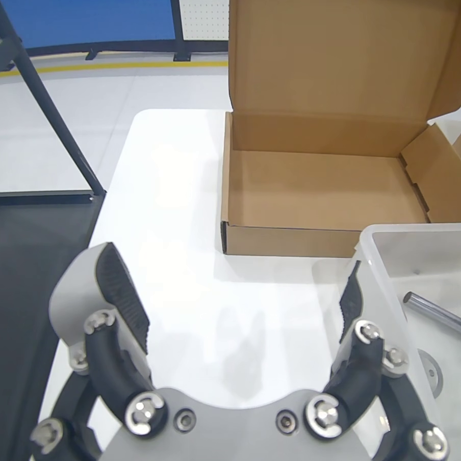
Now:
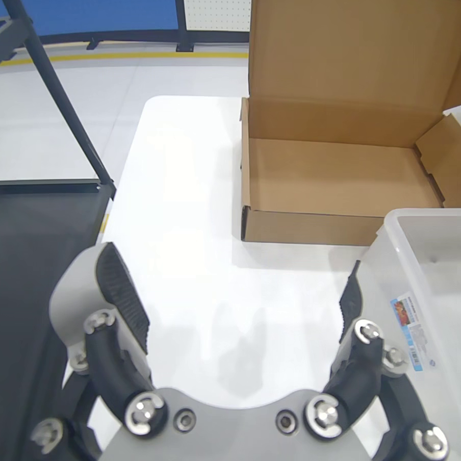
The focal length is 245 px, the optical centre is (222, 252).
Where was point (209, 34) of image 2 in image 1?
[206, 44]
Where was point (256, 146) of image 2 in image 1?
[241, 158]
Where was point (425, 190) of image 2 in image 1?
[409, 200]
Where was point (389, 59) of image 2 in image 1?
[371, 72]
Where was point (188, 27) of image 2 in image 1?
[185, 37]
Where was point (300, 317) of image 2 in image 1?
[280, 331]
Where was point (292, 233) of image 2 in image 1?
[274, 246]
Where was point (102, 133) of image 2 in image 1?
[99, 142]
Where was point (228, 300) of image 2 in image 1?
[209, 314]
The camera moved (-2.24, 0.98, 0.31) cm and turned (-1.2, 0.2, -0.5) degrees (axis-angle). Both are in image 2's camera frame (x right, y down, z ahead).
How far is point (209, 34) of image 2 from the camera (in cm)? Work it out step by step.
Match in image 1: (206, 44)
Lens distortion: too large to triangulate
Depth ≈ 177.7 cm
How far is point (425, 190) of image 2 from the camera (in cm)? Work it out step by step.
Match in image 1: (409, 200)
Lens distortion: too large to triangulate
Depth ≈ 35.5 cm
